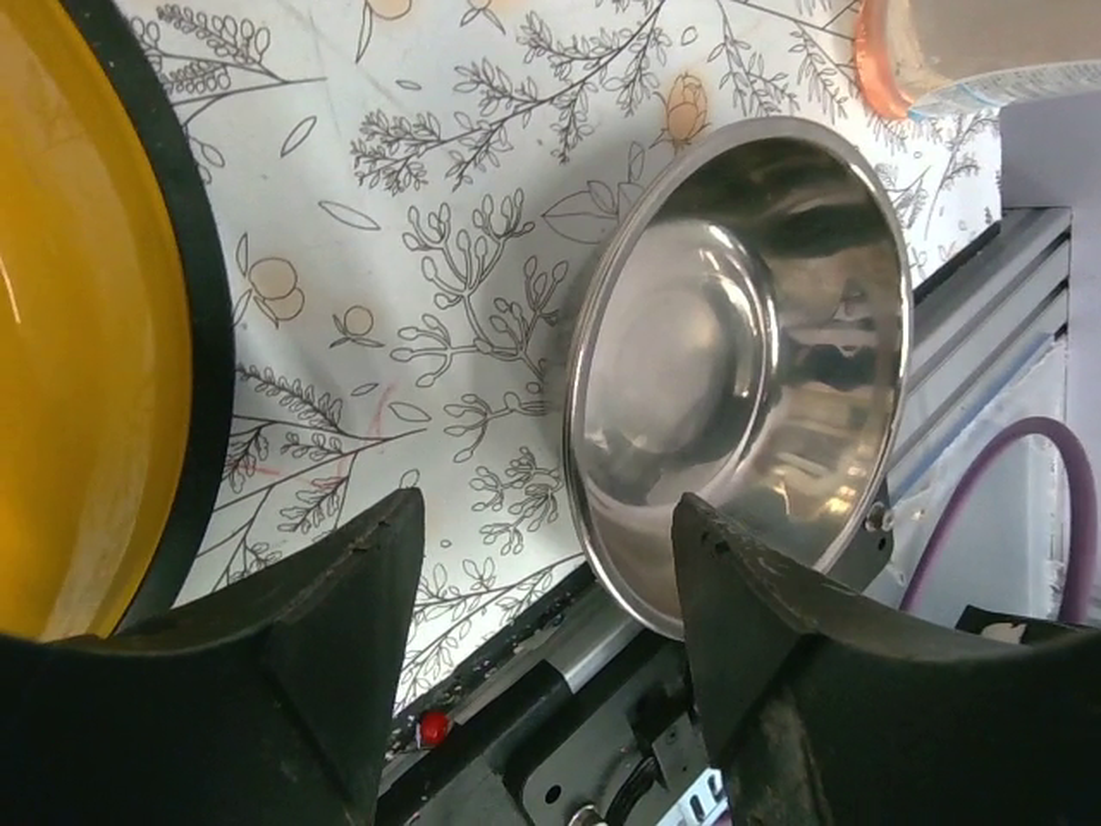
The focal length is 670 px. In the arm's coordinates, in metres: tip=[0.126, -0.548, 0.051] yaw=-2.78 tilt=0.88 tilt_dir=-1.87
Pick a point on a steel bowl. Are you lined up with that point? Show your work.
Steel bowl: pixel (740, 348)
Spot straight below the gripper: (464, 469)
Gap right in the image ≈ 0.098 m
Gap up in the image ≈ 0.028 m
Image right, in the arm's axes = (cos(yaw), sin(yaw)) = (cos(-2.78), sin(-2.78)) = (-0.935, -0.354)
Image up, in the arm's axes = (-sin(yaw), cos(yaw)) = (0.354, -0.935)
Move = gap right × image right + gap up × image up = 0.098 × (-0.935, -0.354) + 0.028 × (0.354, -0.935) = (-0.082, -0.061) m
Goal = tip + move = (0.126, -0.548) + (-0.082, -0.061) = (0.044, -0.609) m
Length of the move = √((-0.082)² + (-0.061)²) = 0.102 m
Lined up (within 0.02 m)? 0.102 ≥ 0.02, so no
